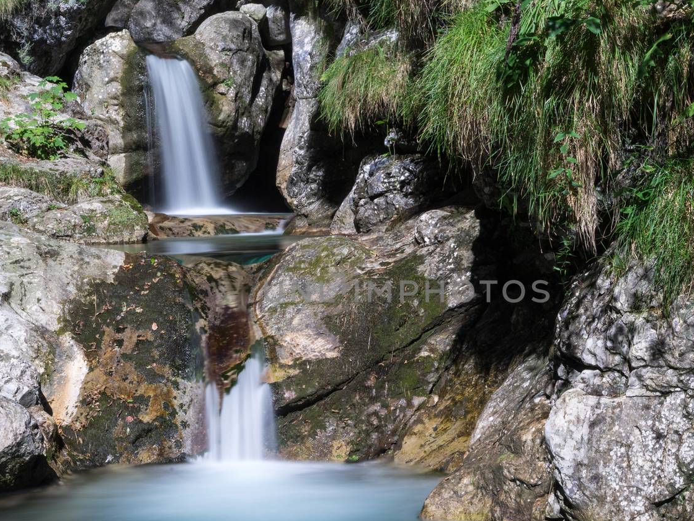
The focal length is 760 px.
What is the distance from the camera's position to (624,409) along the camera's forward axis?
3492 mm

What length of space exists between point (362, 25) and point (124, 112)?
432 cm

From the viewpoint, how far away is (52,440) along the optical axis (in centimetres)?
524

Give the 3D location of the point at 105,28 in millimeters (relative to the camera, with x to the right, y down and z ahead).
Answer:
(-3712, -3580, 12222)

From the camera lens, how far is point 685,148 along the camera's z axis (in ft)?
12.2

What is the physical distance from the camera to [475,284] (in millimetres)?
5744

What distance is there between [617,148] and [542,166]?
0.39 meters

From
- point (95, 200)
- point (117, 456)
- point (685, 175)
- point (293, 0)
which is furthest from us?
point (293, 0)

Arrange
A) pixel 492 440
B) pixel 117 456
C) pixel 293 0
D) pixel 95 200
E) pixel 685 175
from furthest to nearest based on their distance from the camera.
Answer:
1. pixel 293 0
2. pixel 95 200
3. pixel 117 456
4. pixel 492 440
5. pixel 685 175

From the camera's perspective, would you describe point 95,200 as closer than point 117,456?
No

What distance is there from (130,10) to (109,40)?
158cm

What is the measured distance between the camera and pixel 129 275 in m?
6.20

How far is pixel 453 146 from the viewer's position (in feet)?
17.5

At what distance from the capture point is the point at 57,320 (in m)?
5.76

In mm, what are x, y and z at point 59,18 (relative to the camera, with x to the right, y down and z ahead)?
(-4100, -3446, 11368)

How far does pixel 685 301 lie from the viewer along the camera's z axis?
3448mm

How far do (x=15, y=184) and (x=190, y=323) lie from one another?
4.01 m

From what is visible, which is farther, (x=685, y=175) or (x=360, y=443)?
(x=360, y=443)

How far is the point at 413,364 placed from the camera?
5.58 meters

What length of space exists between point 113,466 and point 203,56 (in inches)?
302

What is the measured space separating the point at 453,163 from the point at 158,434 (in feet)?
11.5

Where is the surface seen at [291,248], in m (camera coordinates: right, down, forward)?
(-0.49, -0.11, 6.75)

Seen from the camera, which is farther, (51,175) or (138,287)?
(51,175)
